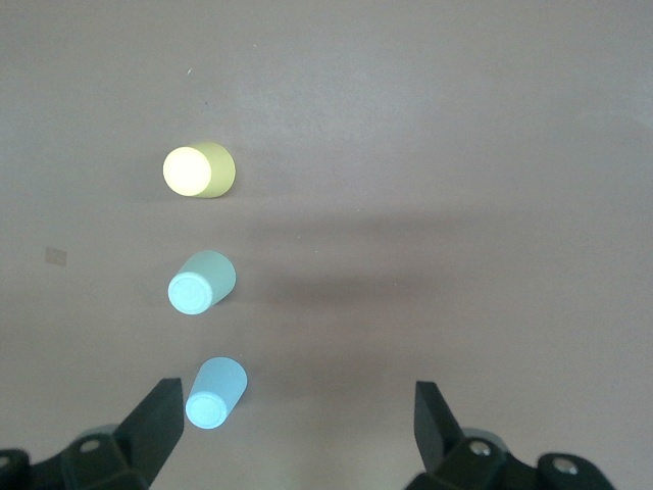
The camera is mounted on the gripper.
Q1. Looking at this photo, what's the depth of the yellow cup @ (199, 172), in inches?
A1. 18.0 inches

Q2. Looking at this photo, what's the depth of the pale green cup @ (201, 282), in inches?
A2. 18.9 inches

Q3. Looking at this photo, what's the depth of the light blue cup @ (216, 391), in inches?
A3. 20.8 inches

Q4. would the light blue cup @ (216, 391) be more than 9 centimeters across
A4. no

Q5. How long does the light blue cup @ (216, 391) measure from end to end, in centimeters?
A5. 10.2 centimeters

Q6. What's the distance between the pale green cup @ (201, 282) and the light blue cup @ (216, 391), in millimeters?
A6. 158 millimeters

